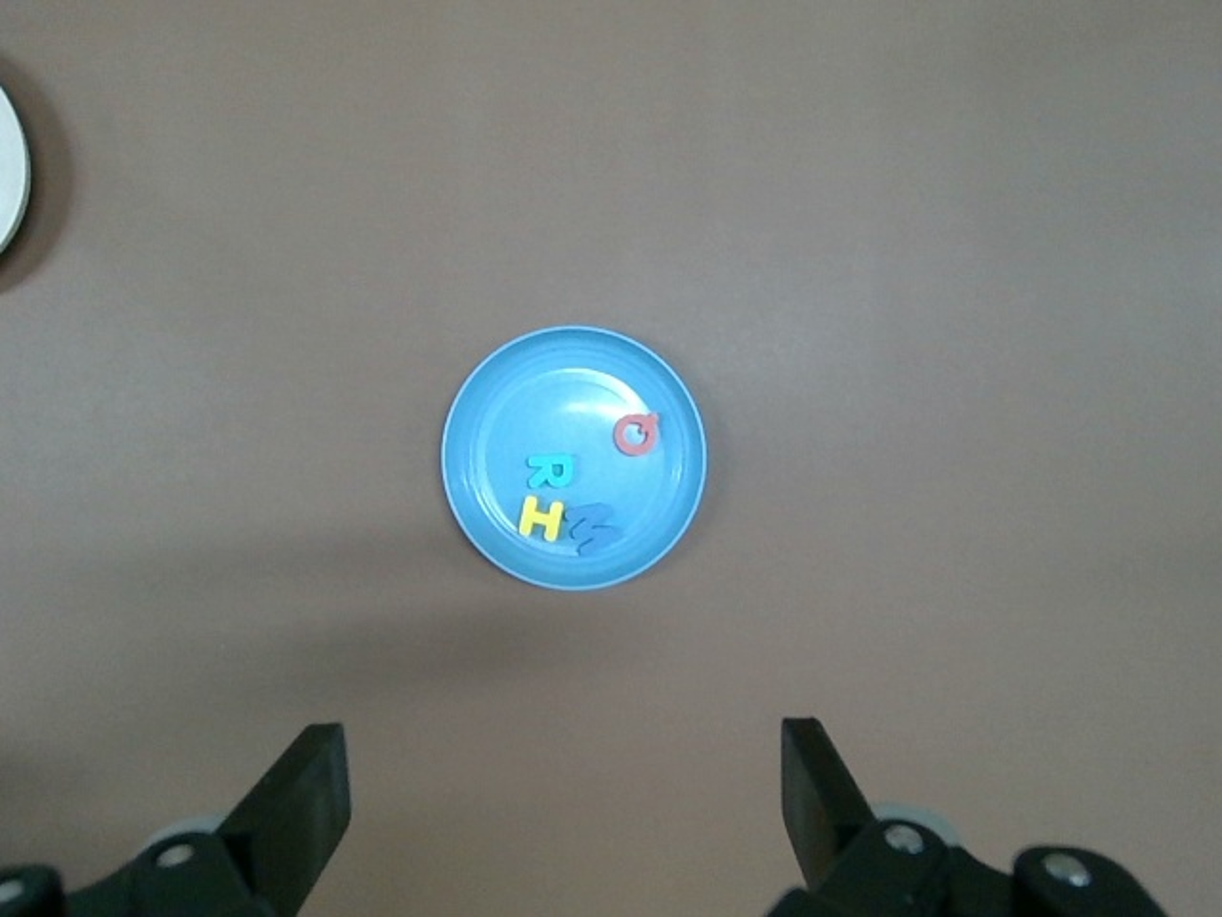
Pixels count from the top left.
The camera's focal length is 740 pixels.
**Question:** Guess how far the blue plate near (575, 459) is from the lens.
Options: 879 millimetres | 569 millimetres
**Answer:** 569 millimetres

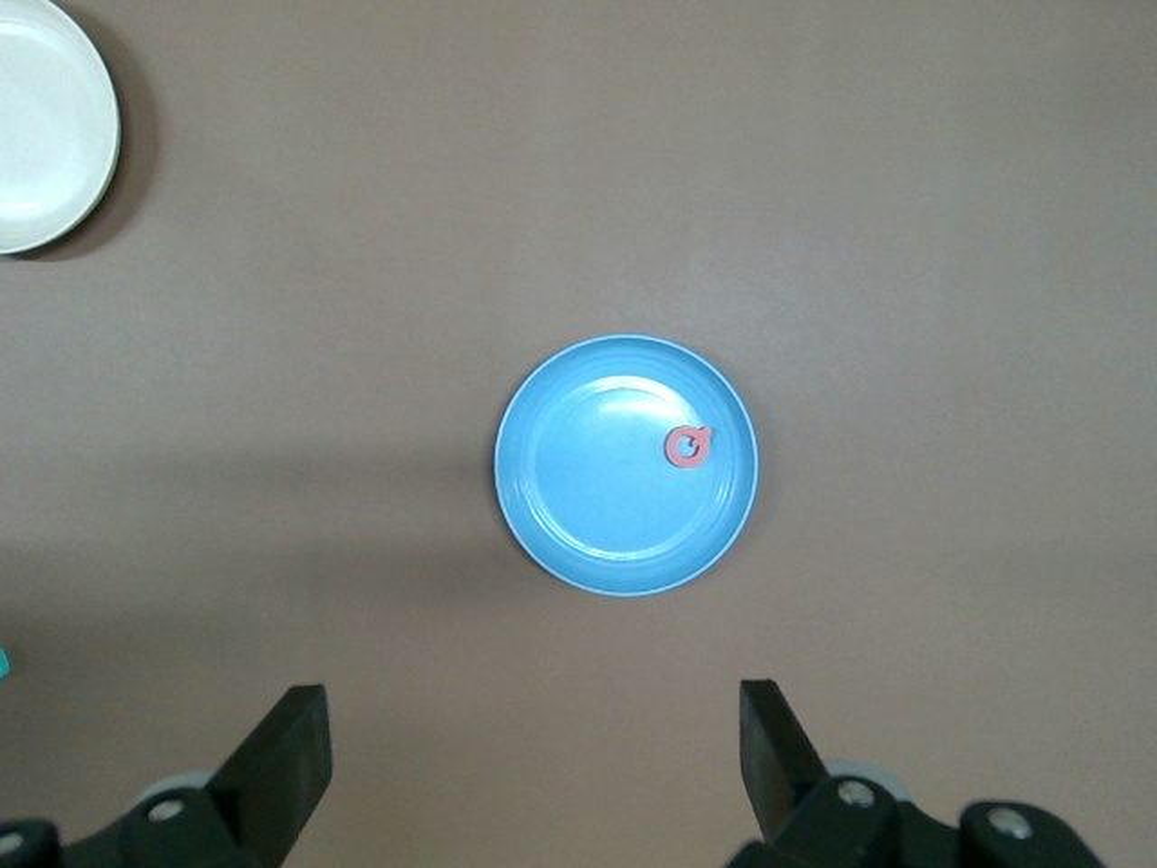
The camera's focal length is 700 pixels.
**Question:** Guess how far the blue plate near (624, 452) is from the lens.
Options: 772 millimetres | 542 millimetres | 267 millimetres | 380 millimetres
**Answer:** 542 millimetres

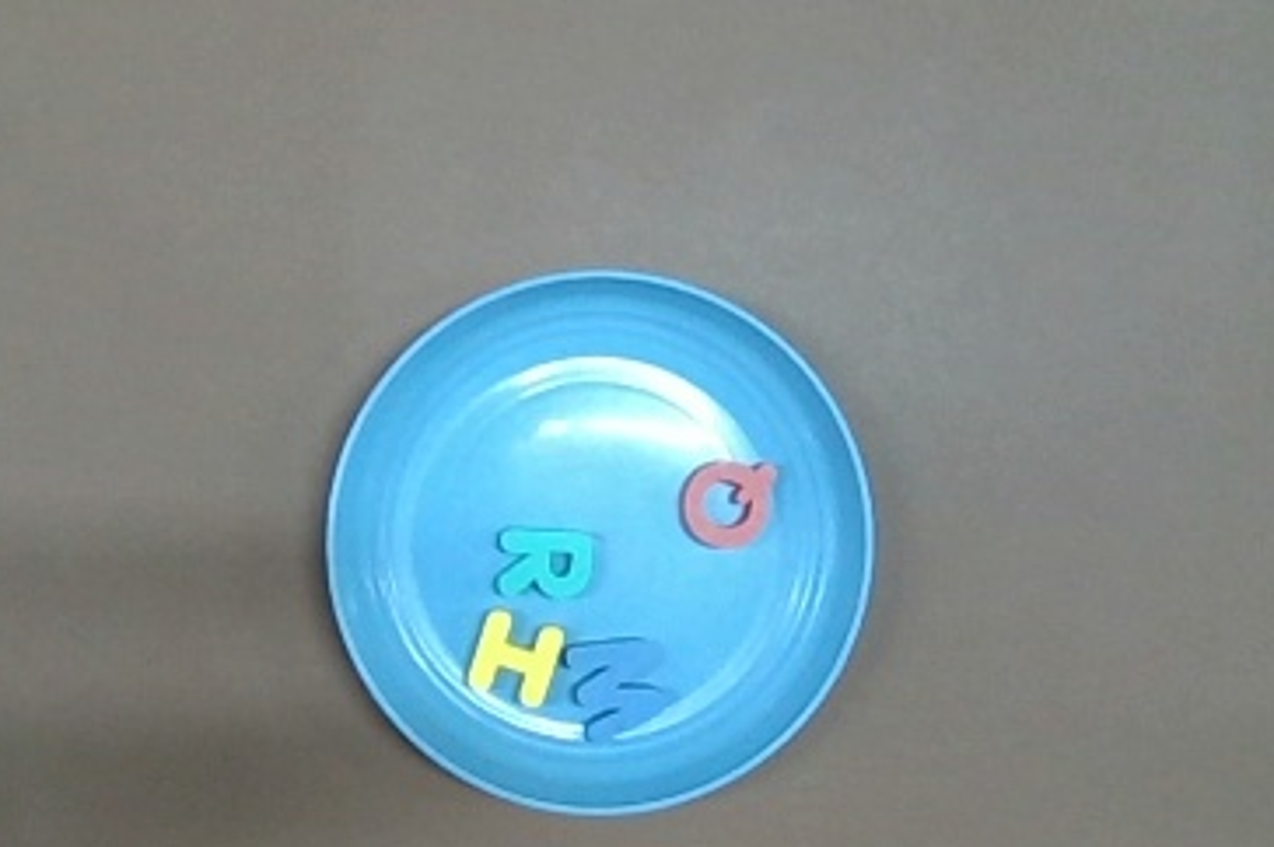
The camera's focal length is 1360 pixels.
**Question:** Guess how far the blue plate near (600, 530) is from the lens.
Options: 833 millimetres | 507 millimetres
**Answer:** 507 millimetres

